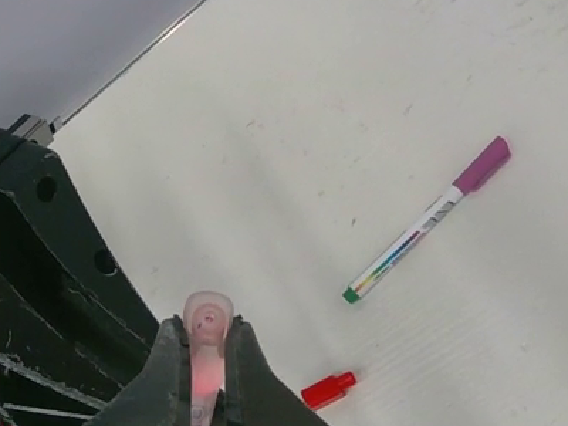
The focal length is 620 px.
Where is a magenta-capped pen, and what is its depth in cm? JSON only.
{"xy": [428, 220], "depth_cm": 38.8}
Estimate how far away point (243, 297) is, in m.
0.44
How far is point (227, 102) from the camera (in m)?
0.52
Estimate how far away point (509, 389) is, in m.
0.34
